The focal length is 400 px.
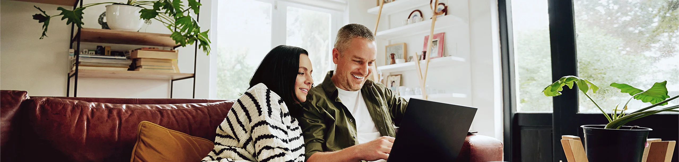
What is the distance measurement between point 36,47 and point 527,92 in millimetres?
3317

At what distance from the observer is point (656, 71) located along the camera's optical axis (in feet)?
6.94

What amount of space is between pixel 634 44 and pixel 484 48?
0.94 m

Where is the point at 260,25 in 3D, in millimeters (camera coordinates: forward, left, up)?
(3570, 707, 490)

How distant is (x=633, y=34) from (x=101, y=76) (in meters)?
3.26

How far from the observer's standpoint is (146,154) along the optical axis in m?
1.29

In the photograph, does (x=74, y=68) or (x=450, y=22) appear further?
(x=450, y=22)

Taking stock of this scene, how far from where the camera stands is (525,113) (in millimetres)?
2799

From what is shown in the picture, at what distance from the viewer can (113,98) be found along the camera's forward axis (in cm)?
160

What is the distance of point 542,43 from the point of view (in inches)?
107

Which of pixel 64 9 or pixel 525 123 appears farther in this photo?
pixel 525 123

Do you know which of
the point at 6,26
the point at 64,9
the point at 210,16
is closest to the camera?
the point at 64,9

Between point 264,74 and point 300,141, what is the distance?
265 mm

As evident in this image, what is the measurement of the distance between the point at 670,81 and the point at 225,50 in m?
3.01

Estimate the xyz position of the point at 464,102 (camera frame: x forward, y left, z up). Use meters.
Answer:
(3.12, -0.97, -0.17)

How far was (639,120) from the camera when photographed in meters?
2.15

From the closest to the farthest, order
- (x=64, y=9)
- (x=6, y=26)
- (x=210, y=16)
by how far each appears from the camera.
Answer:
(x=64, y=9) → (x=6, y=26) → (x=210, y=16)

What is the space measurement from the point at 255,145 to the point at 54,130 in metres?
0.69

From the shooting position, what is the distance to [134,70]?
2588mm

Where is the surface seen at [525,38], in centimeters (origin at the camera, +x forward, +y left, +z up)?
(286, -132, 31)

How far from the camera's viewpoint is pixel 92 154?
1.34 m

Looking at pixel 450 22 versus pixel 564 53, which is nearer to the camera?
pixel 564 53

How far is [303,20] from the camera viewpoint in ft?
12.4
